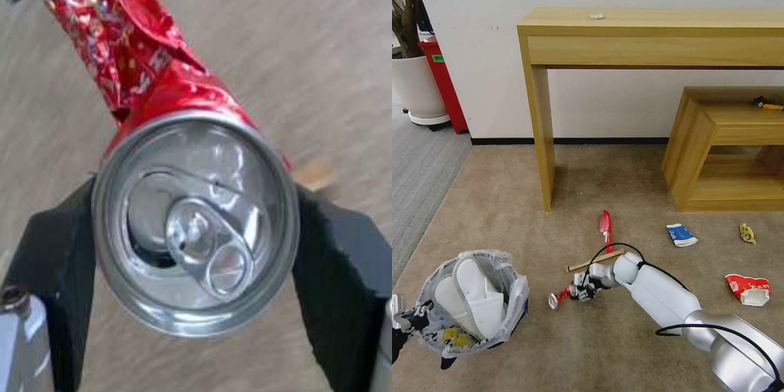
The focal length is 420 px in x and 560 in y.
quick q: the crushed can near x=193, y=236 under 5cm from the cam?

Nope

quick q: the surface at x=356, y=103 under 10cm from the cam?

Nope

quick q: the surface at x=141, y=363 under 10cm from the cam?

Nope

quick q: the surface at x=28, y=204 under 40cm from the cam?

Yep

